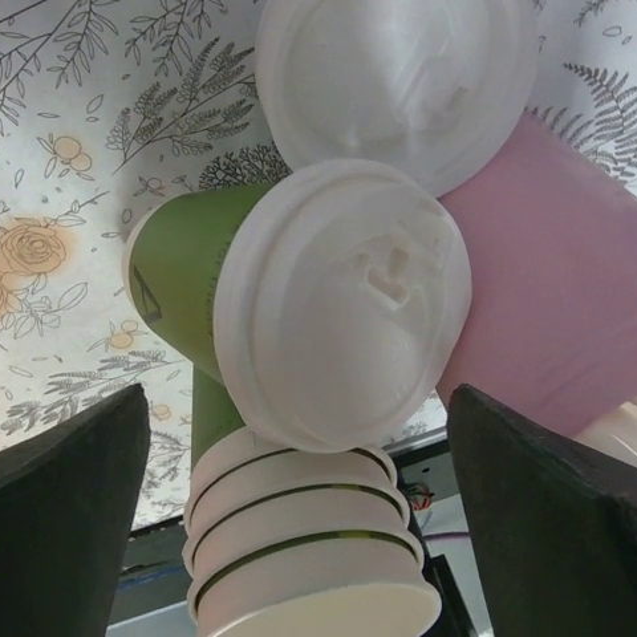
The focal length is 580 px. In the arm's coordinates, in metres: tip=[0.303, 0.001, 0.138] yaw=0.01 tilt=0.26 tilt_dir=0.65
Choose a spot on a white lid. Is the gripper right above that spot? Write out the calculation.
White lid: pixel (394, 78)
Going straight down, the gripper lands at: (291, 374)
Error right in the picture: about 0.055 m
Error up in the picture: about 0.045 m
Picture right, in the arm's axes = (cos(yaw), sin(yaw)) = (cos(0.01), sin(0.01)) = (1.000, 0.010)
Picture up, in the arm's axes = (-sin(yaw), cos(yaw)) = (-0.010, 1.000)
Move = error right * picture right + error up * picture up = 0.055 * (1.000, 0.010) + 0.045 * (-0.010, 1.000) = (0.055, 0.046) m
Target = tip + move = (0.303, 0.001) + (0.055, 0.046) = (0.358, 0.047) m
Length of the move = sqrt(0.055^2 + 0.046^2) = 0.072 m
Lined up (within 0.02 m)? 0.072 >= 0.02, so no
